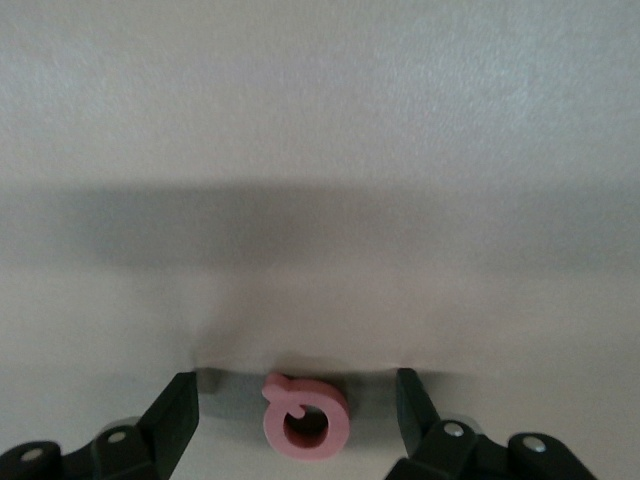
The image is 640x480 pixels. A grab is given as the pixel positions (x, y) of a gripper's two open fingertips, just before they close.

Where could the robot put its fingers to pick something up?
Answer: [[234, 402], [378, 423]]

